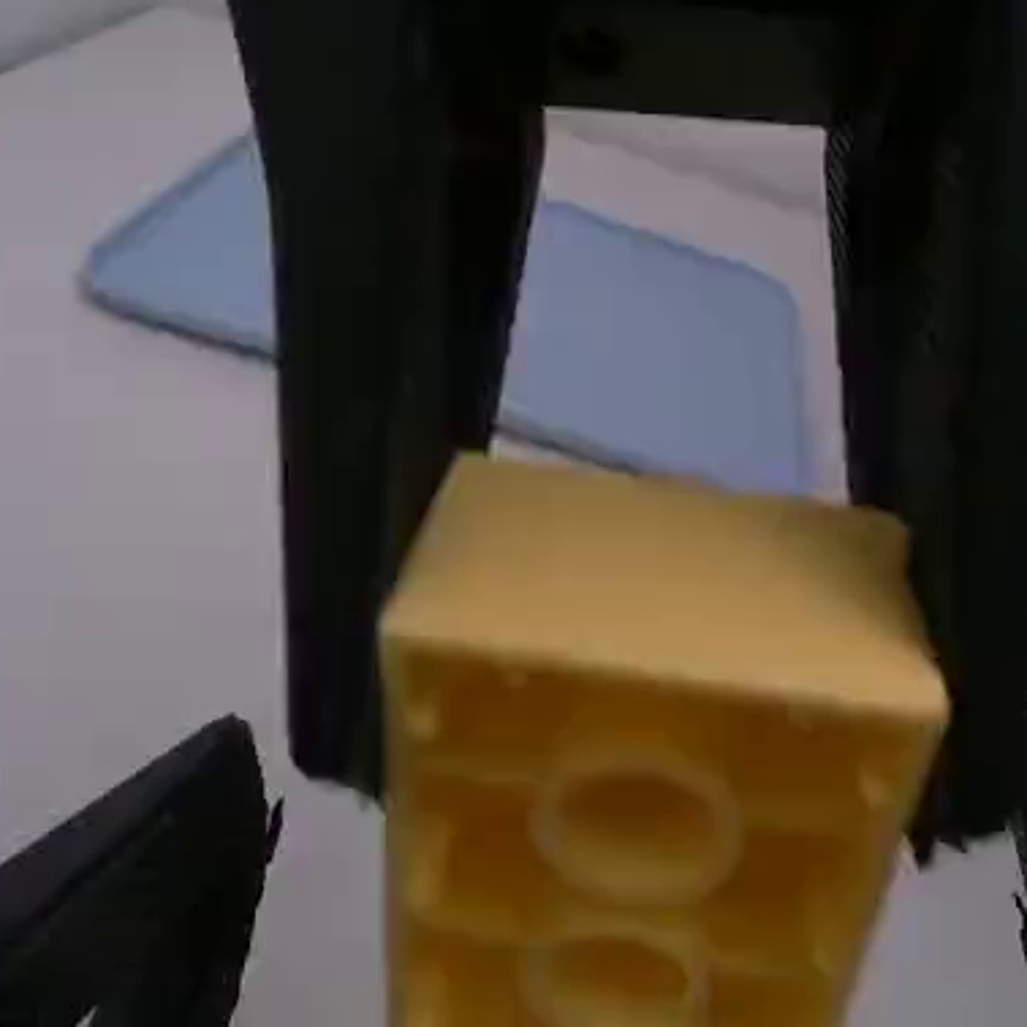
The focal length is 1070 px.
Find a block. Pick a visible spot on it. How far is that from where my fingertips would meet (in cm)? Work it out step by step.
Where the fingertips would meet: at (642, 770), depth: about 9.5 cm
Block: at (664, 699), depth: about 5.9 cm
Forward = object depth - fingertip depth = 5.9 - 9.5 = -3.6 cm
Right of the fingertips: about 0.1 cm
Down from the fingertips: about -1.7 cm
Total distance = sqrt(forward^2 + right^2 + down^2) = sqrt((-3.6)^2 + 0.1^2 + (-1.7)^2) = 4.0 cm
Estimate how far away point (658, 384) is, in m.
0.612
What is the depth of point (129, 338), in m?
0.497
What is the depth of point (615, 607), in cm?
6.2
